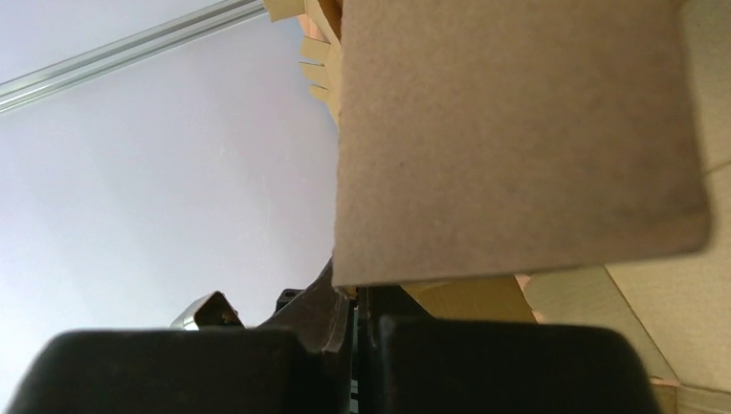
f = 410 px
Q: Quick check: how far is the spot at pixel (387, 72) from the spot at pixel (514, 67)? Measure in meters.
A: 0.023 meters.
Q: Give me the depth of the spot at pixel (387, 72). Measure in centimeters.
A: 8.0 centimeters.
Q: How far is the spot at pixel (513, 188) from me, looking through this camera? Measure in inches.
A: 2.7 inches.
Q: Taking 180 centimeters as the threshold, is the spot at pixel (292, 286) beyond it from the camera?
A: Nope.
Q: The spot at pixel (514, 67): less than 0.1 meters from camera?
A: Yep.
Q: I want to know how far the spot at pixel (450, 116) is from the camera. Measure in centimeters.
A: 7.4 centimeters.
